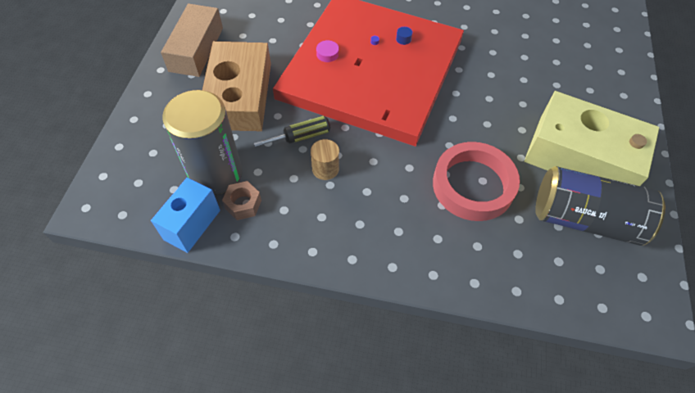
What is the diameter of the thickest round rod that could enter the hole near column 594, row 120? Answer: 35 mm
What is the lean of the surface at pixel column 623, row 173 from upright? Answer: 1 deg
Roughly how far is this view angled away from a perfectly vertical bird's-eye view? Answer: 31 deg
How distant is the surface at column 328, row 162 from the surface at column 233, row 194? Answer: 121 mm
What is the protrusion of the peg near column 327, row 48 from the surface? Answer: 11 mm
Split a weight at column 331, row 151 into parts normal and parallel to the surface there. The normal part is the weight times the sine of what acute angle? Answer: 90 deg
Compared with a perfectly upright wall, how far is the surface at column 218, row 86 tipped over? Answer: 90 deg
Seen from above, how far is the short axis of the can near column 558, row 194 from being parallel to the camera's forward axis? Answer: 16 deg
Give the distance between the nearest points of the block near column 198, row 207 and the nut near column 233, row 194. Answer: 6 mm
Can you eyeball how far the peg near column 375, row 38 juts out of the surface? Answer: 7 mm
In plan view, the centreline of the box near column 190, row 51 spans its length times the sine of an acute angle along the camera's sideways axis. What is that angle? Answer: 10 deg
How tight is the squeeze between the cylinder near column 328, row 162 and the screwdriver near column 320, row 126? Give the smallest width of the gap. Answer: 30 mm
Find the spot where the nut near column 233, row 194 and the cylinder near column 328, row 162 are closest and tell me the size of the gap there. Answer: 74 mm
